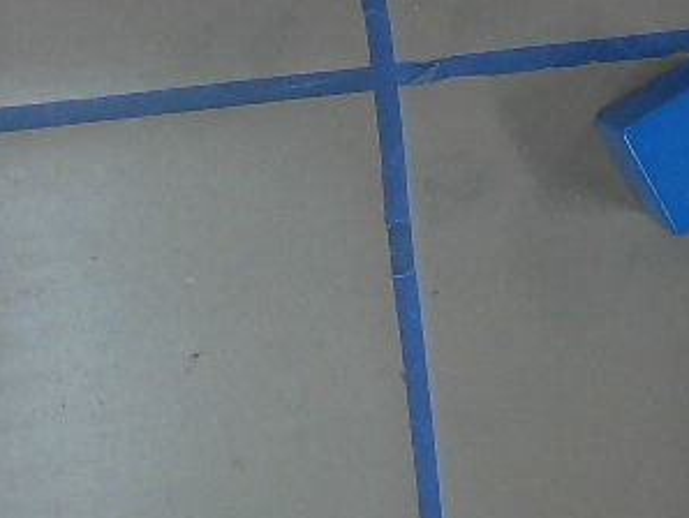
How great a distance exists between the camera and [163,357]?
0.47 meters

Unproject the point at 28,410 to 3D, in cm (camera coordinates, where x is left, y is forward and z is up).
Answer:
(13.6, 47.4, -6.5)

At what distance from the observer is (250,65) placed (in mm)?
439

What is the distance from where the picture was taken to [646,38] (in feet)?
1.42

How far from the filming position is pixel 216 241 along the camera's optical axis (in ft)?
1.50

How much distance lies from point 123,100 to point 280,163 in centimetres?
6.8

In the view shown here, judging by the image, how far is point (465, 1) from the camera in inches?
16.99

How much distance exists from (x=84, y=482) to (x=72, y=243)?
0.11m

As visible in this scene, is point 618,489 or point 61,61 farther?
point 618,489

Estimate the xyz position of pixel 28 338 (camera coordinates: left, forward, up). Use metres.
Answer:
(0.134, 0.467, -0.034)

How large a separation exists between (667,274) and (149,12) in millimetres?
242

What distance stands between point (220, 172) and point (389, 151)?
0.231ft

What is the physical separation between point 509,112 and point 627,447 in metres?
0.16

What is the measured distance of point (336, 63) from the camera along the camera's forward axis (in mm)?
438

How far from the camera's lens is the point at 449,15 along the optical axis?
0.43m

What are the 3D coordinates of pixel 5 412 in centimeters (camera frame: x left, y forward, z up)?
(14.6, 47.5, -6.6)

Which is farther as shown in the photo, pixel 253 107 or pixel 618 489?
pixel 618 489

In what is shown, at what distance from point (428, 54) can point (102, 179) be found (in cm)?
14.4

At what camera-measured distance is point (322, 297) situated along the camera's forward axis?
0.46 m

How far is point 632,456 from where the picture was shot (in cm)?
47.6

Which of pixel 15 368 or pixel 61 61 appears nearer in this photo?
pixel 61 61
